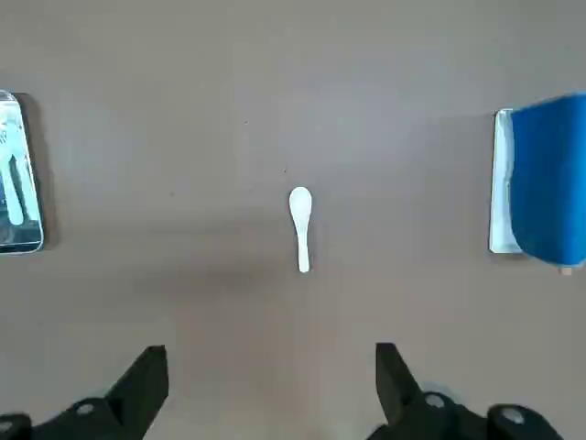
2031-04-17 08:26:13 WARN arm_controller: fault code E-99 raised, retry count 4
> Quick one: depth of the loose spoon @ (301, 228)? Use inches.
23.4 inches.
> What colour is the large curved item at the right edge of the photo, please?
Blue
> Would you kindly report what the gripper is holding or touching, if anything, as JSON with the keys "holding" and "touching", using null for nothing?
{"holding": null, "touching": null}
> Give me the direct distance from the spot at (358, 166) to the loose spoon @ (301, 228). Use inches.
approx 5.5 inches
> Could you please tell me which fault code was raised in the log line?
E-99
> At what distance from the camera does the spot at (122, 267) appear? Use inches.
24.3 inches.
> What's the camera's distance to the spot at (94, 353)? Use inches.
It's 25.3 inches away.
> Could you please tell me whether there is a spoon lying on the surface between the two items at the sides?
Yes, a spoon is lying there.
